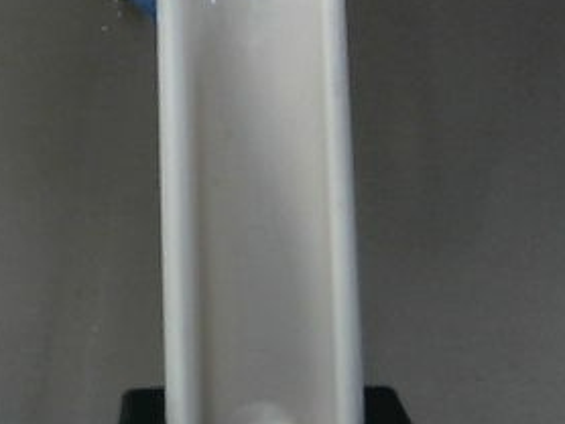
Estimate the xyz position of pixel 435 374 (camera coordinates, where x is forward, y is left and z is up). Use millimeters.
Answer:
(246, -38, -40)

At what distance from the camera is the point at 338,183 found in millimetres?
144

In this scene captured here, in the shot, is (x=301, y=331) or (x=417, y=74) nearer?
(x=301, y=331)

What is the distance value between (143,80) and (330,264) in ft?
0.322

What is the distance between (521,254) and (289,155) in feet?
0.377

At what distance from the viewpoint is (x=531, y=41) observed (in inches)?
9.32

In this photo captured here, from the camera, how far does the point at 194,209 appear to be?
0.472ft

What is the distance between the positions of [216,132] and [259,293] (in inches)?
1.00

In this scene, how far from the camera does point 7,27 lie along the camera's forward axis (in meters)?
0.221

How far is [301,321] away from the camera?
0.483ft

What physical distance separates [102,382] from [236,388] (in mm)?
97

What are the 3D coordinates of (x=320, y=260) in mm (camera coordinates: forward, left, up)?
(147, -6, -7)

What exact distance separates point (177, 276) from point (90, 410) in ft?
0.349

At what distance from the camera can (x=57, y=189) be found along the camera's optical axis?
228 mm

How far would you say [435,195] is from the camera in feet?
0.785

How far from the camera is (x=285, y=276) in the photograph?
147 mm

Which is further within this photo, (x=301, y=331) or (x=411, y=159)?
(x=411, y=159)

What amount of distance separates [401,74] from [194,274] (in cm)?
10.9

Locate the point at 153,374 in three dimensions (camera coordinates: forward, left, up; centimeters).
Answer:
(23.7, 3.2, -4.0)

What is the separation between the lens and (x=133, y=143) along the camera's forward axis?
22.8 cm

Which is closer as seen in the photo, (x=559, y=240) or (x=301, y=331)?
(x=301, y=331)
